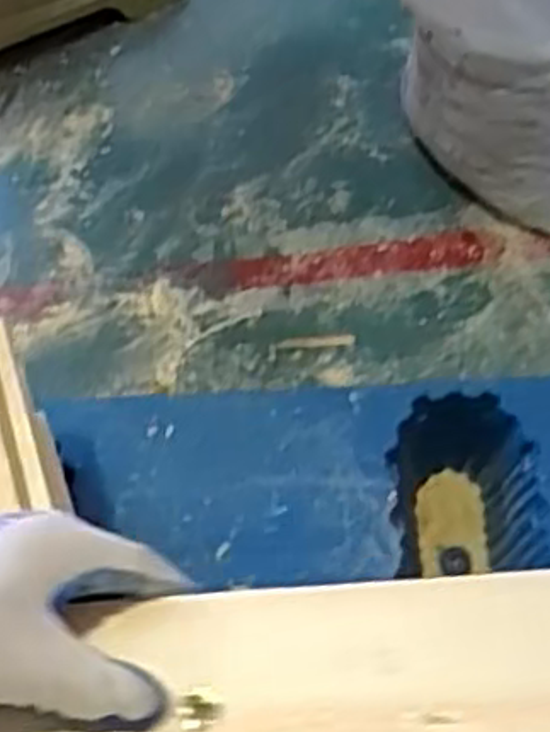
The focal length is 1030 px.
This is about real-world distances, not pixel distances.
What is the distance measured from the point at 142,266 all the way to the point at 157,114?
24.4 cm

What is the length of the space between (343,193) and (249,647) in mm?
841

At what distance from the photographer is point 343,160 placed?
1285 mm

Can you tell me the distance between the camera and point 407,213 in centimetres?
124.2

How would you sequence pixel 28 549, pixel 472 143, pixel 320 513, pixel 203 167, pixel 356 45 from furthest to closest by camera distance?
pixel 356 45 → pixel 203 167 → pixel 472 143 → pixel 320 513 → pixel 28 549

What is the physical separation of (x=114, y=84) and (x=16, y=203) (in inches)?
9.09

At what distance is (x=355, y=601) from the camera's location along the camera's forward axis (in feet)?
1.660

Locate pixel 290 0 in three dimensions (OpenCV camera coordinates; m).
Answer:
(0.019, -0.525, 1.435)

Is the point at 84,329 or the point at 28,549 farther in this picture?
the point at 84,329

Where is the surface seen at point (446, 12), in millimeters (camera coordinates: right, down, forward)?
(173, -359, 999)

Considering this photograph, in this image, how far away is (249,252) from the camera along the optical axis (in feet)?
4.016

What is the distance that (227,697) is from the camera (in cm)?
48.7

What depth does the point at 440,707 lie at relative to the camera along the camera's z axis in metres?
0.484

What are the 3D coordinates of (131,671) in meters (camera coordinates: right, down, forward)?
(-0.059, 0.128, 0.473)

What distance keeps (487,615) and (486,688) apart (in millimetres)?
32

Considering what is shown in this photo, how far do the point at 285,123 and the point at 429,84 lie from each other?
222 mm

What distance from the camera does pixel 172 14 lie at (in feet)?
4.652

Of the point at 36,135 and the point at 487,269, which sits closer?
the point at 487,269

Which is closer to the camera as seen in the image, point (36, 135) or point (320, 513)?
point (320, 513)

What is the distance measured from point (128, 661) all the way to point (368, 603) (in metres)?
0.111

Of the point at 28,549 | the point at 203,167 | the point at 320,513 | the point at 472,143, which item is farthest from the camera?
the point at 203,167

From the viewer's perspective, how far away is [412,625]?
1.634ft

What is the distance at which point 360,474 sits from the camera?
0.924 meters
